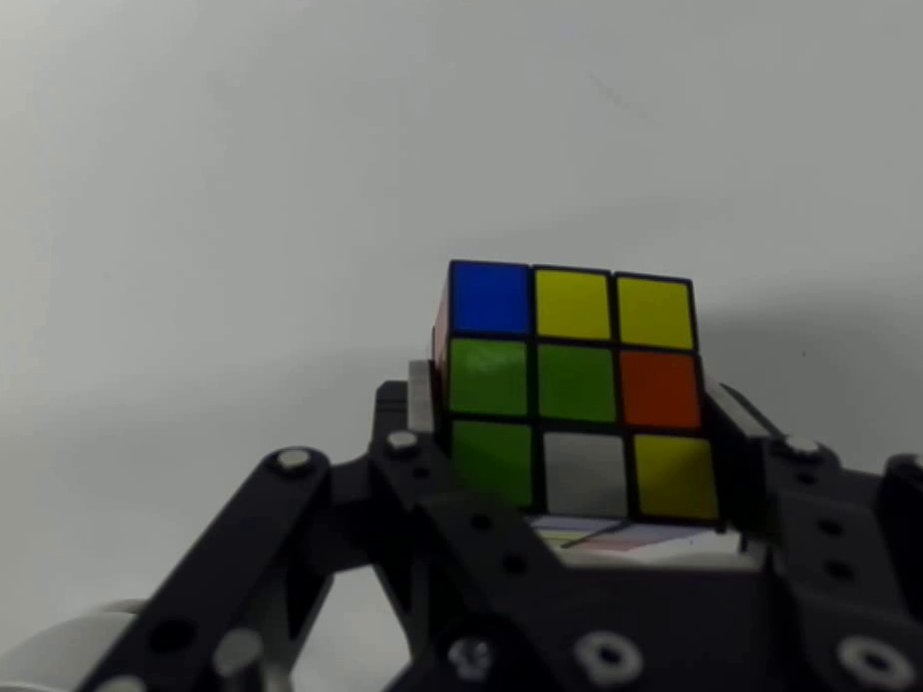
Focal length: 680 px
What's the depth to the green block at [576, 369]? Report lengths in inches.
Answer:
Approximately 5.9 in.
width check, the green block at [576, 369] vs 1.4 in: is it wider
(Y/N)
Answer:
N
